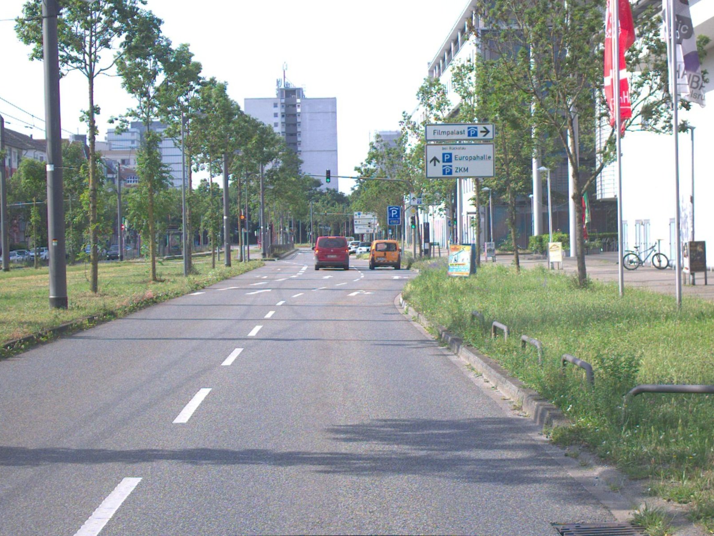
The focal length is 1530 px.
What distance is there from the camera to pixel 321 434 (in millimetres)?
12314

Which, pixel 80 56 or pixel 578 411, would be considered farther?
pixel 80 56

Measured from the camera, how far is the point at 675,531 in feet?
26.2

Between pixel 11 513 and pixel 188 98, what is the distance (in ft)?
140

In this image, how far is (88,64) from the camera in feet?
120

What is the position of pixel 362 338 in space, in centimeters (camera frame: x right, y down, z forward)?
(9, 114, 2477)

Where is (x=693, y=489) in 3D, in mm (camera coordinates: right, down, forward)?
(2021, 1323, 9205)

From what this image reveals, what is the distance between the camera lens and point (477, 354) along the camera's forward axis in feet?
65.3

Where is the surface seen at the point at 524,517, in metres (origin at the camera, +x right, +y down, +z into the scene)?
(0.94, 1.39, 8.63)

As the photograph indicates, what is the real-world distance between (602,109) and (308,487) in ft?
86.5

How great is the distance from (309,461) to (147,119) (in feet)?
130

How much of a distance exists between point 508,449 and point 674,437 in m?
1.31

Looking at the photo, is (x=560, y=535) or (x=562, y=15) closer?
(x=560, y=535)

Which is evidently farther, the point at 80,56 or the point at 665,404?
the point at 80,56

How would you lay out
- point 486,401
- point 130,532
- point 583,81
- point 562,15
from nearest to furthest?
1. point 130,532
2. point 486,401
3. point 562,15
4. point 583,81

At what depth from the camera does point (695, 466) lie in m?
9.88

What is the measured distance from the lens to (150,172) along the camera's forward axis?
162 ft

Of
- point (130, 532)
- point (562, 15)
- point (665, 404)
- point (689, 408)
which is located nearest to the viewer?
point (130, 532)

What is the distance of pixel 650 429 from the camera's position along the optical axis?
1117cm

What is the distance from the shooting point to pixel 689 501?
8628mm

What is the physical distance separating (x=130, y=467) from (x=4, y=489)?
45.5 inches

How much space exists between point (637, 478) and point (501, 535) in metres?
1.87

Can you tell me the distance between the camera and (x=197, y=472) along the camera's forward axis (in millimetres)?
10203
